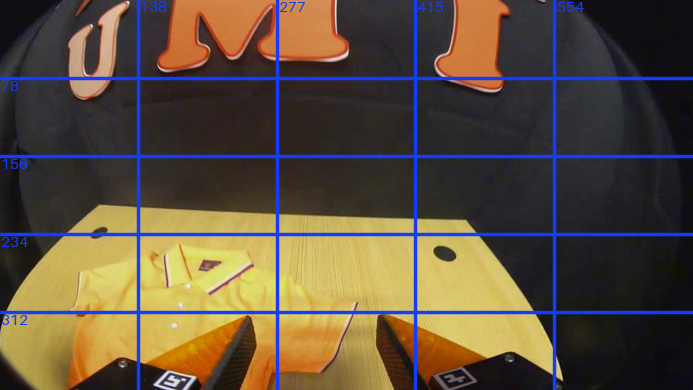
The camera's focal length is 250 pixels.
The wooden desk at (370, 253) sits 46.6 cm from the camera.
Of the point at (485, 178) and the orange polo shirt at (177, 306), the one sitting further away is the point at (485, 178).
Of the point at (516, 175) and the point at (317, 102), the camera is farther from the point at (516, 175).
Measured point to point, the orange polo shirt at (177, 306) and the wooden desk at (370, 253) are 36.0 cm apart.
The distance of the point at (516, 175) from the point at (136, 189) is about 98.9 cm.
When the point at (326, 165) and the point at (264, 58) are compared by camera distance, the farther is the point at (326, 165).
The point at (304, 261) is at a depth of 42.7 cm.
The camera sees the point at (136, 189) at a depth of 48.2 cm.
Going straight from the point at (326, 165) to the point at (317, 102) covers 14.7 cm.
